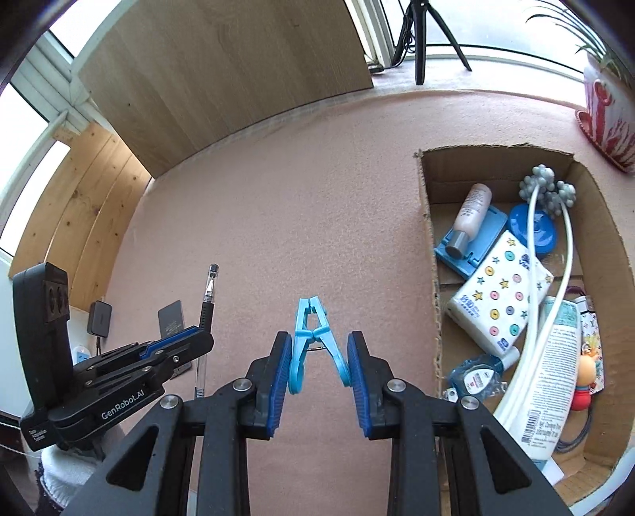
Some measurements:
Let me know the depth of the point at column 172, row 147. -> Approximately 42 cm.
Locate the cardboard box with one point. -> column 429, row 238
Can you see a light blue clothespin? True or false? -> True.
What's the distance from my viewpoint to the small bottle near column 470, row 214? -> Approximately 15 cm.
The point at column 294, row 237 closer than 10 cm to the lens? True or false? -> False.
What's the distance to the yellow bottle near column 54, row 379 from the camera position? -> I can't see the yellow bottle here.
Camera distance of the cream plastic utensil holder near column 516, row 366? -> I can't tell, because I don't see any cream plastic utensil holder.
Where in the image can you see a tissue pack? -> column 496, row 302
